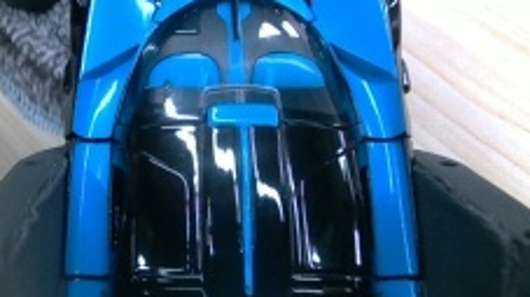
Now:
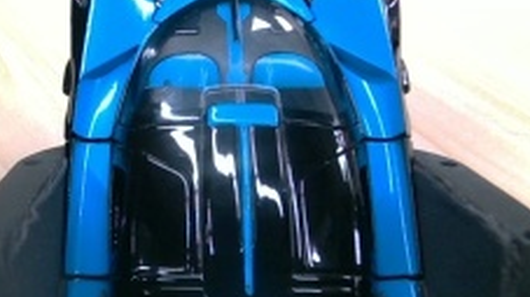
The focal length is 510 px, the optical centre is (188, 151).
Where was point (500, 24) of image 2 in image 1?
out of view
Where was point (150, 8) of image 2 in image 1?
moved
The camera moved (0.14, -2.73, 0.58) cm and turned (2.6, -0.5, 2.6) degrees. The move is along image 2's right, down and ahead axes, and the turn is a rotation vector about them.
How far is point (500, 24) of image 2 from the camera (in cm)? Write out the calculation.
Match in image 1: out of view, so can't triangulate
Estimated depth ≈ 24.1 cm
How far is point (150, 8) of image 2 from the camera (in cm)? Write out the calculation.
Match in image 1: it moved, so can't triangulate
Estimated depth ≈ 9.1 cm
